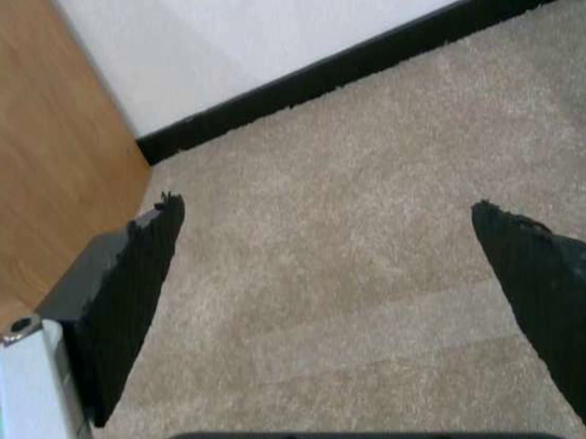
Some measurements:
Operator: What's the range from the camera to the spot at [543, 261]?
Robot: 8.7 cm
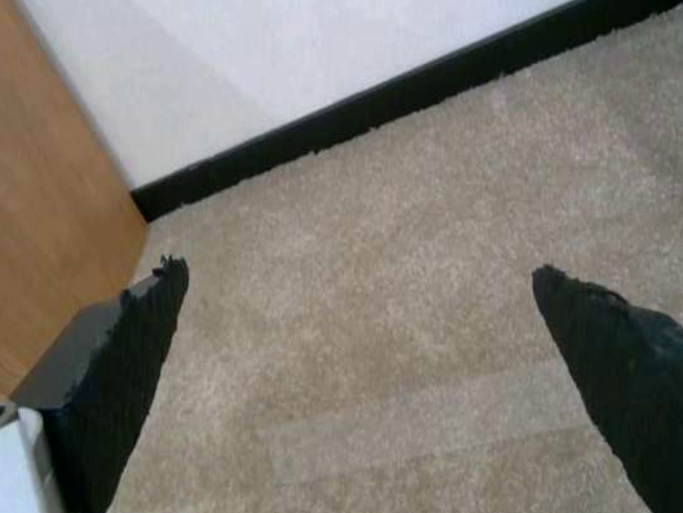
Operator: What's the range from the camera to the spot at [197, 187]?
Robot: 69.2 cm
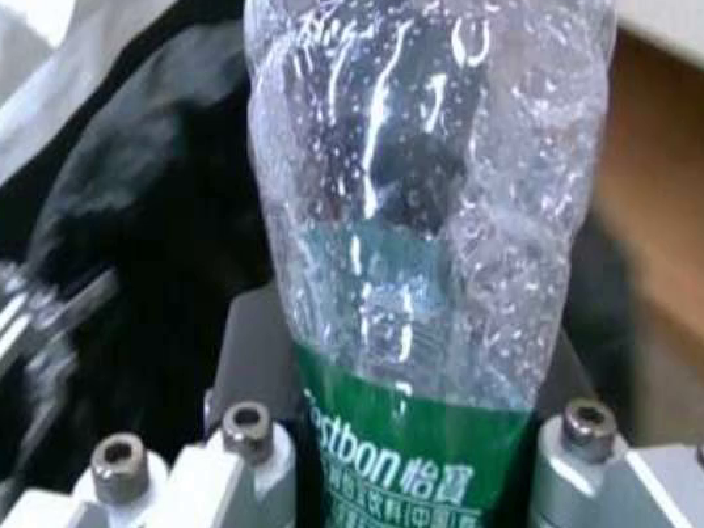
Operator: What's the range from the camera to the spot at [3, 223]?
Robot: 54.5 cm
